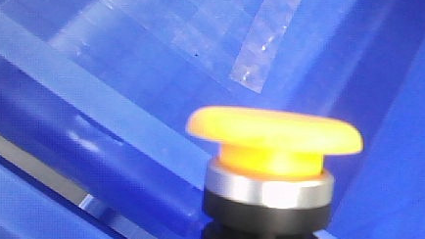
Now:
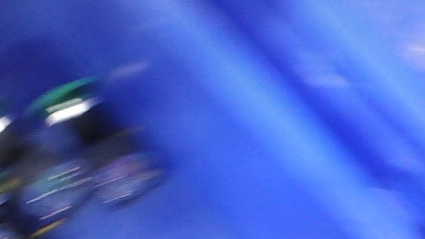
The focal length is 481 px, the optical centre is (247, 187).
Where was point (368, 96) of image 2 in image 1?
[121, 147]
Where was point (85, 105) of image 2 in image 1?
out of view
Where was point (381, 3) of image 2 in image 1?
[185, 30]
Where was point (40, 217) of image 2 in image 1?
out of view
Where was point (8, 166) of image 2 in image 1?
out of view
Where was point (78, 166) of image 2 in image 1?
out of view
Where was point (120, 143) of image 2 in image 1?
out of view
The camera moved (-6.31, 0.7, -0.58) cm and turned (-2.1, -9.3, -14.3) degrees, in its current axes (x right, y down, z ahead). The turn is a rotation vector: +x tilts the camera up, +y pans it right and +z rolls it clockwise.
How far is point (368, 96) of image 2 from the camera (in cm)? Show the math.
Same point in image 1: (121, 147)
Lens distortion: small
Corrected for the turn = (121, 147) rotated by (2.1, 9.3, 14.3) degrees = (216, 111)
Disparity in x = 216 − 368 = -152 px
Pixels from centre = 216 − 247 = -31 px
Depth = (focal length × move right − pixels from centre × move ahead) ÷ disparity = (481 × (-6.31) − (-31) × (-0.58)) ÷ (-152) = (-3035.11 − 17.98) ÷ (-152) = -3053.09 ÷ (-152) = 20.1 cm
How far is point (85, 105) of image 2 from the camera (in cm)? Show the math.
Same point in image 1: out of view, so can't triangulate
Depth by eye ≈ 27.7 cm
